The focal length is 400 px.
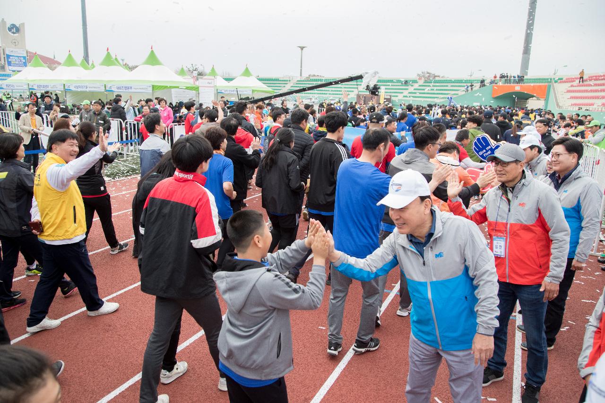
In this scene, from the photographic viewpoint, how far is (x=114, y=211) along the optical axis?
8180 millimetres

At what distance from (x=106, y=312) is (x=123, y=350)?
2.61 ft

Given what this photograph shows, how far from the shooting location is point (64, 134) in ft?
12.8

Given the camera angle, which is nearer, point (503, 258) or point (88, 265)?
point (503, 258)

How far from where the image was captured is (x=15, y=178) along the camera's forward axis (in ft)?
13.8

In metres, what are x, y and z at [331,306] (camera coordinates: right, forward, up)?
(0.27, 3.83, -1.01)

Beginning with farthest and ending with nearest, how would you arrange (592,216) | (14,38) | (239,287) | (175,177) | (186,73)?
(14,38), (186,73), (592,216), (175,177), (239,287)

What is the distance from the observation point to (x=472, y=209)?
3.45 metres

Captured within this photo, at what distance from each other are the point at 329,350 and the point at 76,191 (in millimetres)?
3050

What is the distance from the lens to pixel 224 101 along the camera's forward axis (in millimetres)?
17281

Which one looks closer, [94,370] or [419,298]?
[419,298]

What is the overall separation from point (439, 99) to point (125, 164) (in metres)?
39.1

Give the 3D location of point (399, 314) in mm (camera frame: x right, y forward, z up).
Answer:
(1138, 4664, -1329)

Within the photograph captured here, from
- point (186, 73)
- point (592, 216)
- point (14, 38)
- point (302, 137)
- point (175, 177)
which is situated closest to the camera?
point (175, 177)

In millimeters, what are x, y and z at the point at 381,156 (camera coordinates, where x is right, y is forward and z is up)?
(740, 3719, 424)

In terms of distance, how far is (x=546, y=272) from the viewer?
309 cm

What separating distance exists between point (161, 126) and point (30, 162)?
7365 mm

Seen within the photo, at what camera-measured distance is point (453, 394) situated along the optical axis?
8.10ft

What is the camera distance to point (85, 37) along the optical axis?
95.8ft

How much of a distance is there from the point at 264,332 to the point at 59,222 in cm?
283

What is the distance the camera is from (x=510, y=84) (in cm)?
3831

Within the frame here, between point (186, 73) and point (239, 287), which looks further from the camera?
point (186, 73)

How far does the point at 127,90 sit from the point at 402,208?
1981cm
